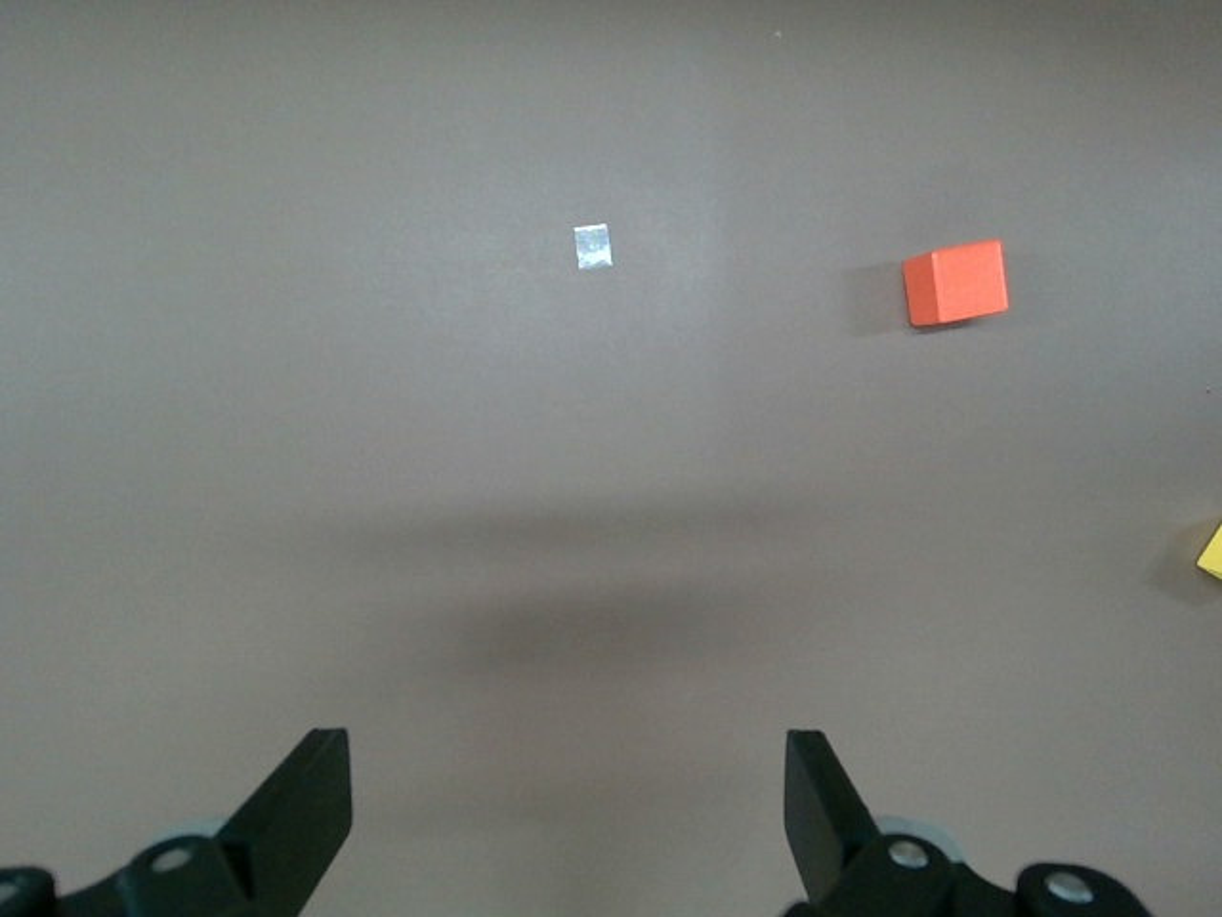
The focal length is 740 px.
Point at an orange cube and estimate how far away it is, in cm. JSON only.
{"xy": [957, 285], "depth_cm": 50.4}
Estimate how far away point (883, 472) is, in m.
0.568
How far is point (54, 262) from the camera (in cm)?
52.0
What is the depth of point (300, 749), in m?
0.136
